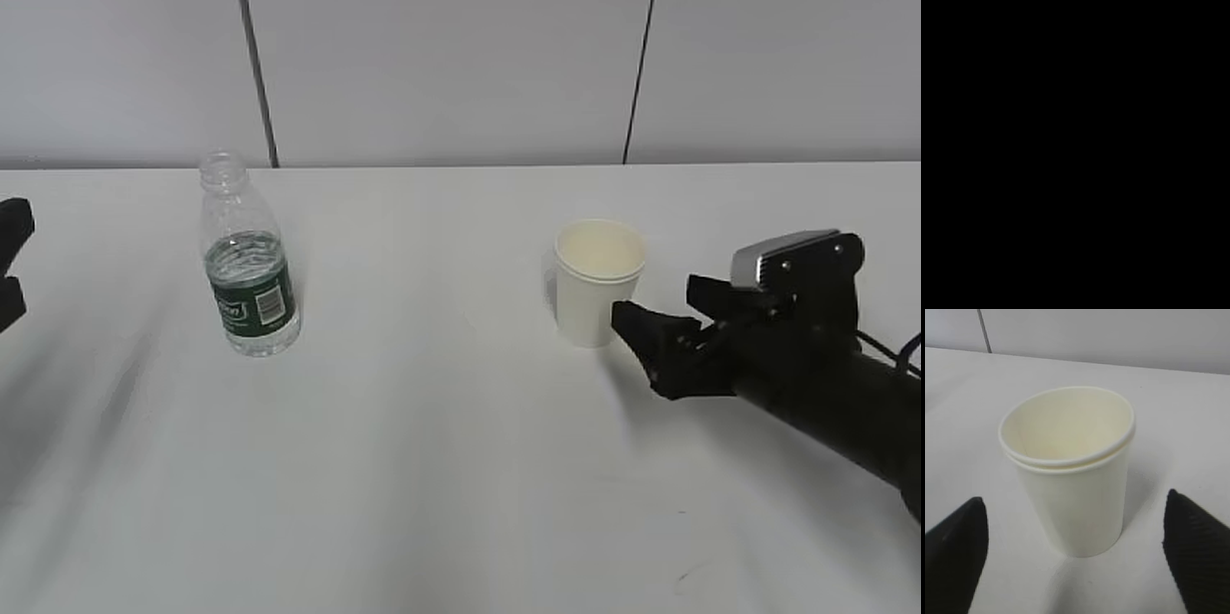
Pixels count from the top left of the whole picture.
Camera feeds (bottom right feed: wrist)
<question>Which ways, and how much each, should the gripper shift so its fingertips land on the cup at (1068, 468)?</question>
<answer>For the jaws to reach the cup at (1068, 468), they need to travel 0.2 cm to the left, 0.6 cm up and 2.7 cm forward.</answer>
